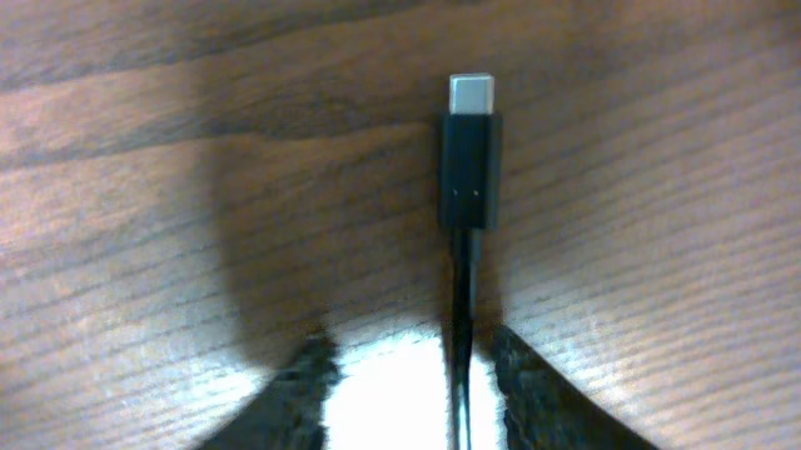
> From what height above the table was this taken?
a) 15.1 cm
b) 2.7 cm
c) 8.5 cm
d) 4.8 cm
c
